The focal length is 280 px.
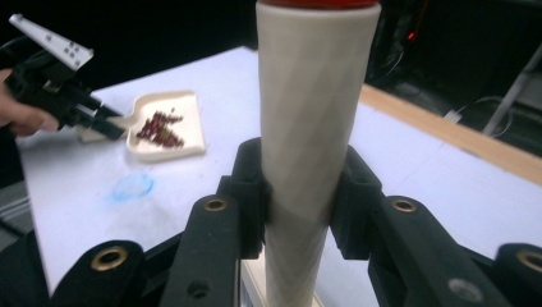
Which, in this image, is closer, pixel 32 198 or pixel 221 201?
pixel 221 201

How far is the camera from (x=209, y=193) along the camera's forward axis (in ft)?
1.12

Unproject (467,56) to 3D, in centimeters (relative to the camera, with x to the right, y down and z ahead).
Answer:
(110.0, -53.9, 154.1)

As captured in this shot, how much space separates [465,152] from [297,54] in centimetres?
43.8

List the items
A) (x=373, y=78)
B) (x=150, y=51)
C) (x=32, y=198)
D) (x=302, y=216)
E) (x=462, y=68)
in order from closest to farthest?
(x=302, y=216) → (x=32, y=198) → (x=150, y=51) → (x=462, y=68) → (x=373, y=78)

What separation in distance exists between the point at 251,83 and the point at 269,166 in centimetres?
50.5

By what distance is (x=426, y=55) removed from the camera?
1.78 meters

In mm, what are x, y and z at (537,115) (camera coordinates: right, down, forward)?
(1565, -220, 1620)

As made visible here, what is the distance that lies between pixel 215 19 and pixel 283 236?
1492mm

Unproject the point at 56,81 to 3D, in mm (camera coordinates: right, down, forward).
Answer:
(-264, -89, 341)

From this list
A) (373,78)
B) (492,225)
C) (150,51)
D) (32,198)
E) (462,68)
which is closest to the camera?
(492,225)

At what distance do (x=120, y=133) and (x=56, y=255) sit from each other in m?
0.19

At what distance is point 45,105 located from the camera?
0.34m

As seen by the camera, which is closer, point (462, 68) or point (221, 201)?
point (221, 201)

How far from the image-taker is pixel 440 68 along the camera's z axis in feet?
5.63

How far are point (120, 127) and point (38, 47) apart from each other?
141mm

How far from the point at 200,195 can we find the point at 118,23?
1.04 metres

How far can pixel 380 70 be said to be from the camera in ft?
6.13

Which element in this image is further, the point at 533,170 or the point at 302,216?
the point at 533,170

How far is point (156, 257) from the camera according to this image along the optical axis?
67mm

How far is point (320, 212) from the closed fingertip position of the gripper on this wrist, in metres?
0.03

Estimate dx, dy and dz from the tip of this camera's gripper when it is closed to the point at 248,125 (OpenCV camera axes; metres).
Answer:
(-0.044, -0.051, 0.338)

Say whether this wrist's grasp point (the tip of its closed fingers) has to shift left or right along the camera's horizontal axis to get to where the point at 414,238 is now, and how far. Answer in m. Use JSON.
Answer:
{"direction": "right", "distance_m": 0.022}

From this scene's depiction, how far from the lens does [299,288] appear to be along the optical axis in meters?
0.11

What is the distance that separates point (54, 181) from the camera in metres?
0.36

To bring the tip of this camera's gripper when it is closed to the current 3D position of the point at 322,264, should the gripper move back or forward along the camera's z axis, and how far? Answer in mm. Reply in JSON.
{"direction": "forward", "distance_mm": 142}

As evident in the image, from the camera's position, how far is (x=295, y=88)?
0.205 ft
